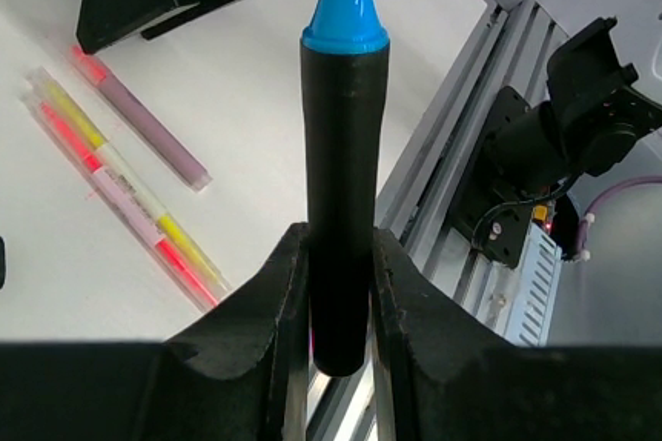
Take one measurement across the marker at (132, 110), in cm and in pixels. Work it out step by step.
Physical size ≈ 10.7 cm
Endpoints: (72, 48), (205, 185)
Size in the image = sqrt((205 - 72)^2 + (185 - 48)^2) = 191 px
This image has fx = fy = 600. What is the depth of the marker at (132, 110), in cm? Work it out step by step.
Depth = focal length * physical size / size in the image = 600 * 10.7 / 191 = 33.6 cm
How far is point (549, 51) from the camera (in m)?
0.701
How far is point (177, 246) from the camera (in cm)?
31.1
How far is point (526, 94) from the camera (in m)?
0.619
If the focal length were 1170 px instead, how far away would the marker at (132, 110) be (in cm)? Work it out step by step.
Depth = focal length * physical size / size in the image = 1170 * 10.7 / 191 = 65.5 cm
